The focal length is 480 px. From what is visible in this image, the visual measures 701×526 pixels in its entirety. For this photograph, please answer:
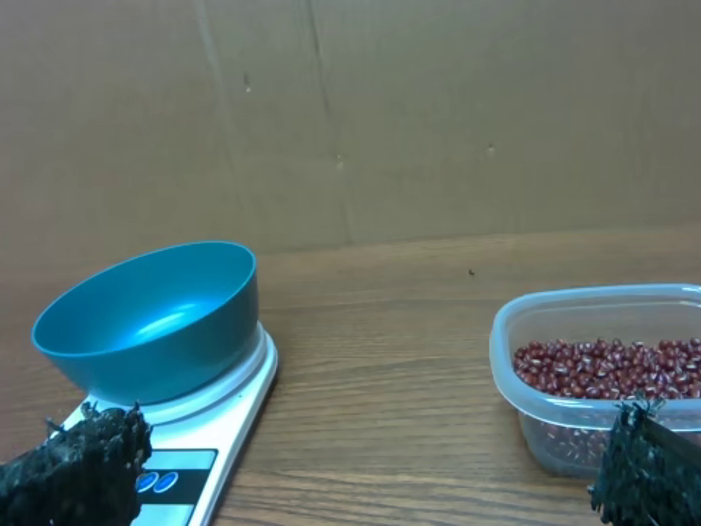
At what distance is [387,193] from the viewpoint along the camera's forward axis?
1.998 ft

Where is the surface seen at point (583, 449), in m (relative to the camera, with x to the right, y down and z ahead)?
(0.126, 0.101, 0.247)

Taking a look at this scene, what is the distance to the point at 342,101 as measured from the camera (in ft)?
1.880

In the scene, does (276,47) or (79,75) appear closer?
(276,47)

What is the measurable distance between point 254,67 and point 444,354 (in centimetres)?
41.1

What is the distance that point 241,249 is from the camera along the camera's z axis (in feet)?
1.371

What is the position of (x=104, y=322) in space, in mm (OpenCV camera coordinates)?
(-213, 51, 424)

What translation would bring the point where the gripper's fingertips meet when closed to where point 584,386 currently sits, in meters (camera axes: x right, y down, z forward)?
(0.136, 0.040, 0.182)

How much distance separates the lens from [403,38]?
20.79 inches

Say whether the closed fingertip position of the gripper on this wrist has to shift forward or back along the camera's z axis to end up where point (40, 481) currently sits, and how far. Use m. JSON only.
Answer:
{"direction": "back", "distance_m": 0.026}

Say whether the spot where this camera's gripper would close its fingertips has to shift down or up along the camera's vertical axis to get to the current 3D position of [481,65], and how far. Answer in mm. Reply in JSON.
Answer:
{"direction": "up", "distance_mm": 256}

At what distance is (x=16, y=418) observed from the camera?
43.9cm

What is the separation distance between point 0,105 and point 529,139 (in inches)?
27.85

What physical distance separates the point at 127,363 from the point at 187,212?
1.331 ft

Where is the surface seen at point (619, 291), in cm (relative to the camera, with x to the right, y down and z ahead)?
(18.6, 2.0, 31.4)

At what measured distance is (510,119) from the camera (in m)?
0.537

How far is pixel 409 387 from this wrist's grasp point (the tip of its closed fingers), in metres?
0.291

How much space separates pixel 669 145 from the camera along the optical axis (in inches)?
19.98

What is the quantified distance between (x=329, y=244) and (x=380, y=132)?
0.558 ft

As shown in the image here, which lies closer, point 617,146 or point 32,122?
point 617,146

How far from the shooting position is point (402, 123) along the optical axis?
567mm

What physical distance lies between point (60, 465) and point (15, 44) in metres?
0.752

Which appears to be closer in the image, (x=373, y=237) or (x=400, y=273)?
(x=400, y=273)

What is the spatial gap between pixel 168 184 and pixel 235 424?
1.421 ft

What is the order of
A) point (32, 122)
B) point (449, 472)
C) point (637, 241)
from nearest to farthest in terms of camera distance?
point (449, 472)
point (637, 241)
point (32, 122)

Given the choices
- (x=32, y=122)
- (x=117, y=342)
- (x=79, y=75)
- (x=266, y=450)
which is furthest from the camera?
(x=32, y=122)

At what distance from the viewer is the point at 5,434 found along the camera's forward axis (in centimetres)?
42.1
